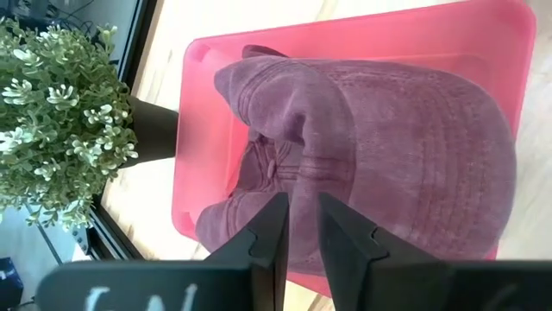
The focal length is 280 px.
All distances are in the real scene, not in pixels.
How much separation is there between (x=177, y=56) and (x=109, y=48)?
11.9 cm

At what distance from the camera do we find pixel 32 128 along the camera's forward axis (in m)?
0.200

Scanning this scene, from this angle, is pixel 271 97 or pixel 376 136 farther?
pixel 271 97

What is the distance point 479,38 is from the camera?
0.153 meters

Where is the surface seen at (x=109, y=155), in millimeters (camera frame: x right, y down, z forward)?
(-143, -3, 235)

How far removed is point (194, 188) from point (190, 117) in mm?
69

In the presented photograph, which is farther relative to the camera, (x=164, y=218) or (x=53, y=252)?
(x=53, y=252)

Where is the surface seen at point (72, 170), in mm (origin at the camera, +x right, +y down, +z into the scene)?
(-171, 10, 230)

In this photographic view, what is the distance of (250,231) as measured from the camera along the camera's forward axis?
7.2cm

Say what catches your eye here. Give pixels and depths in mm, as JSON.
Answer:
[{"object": "pink bin", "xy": [346, 34], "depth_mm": 196}, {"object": "maroon cap", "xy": [389, 137], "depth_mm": 149}]

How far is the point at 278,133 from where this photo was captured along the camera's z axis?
17.1 centimetres

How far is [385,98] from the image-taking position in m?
0.159

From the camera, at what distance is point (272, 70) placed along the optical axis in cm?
17.8

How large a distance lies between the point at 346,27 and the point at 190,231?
0.227m

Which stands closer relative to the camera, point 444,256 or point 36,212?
point 444,256

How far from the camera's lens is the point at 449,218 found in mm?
141

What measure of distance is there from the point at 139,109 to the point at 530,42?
0.325 metres

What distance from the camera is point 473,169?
13.7cm
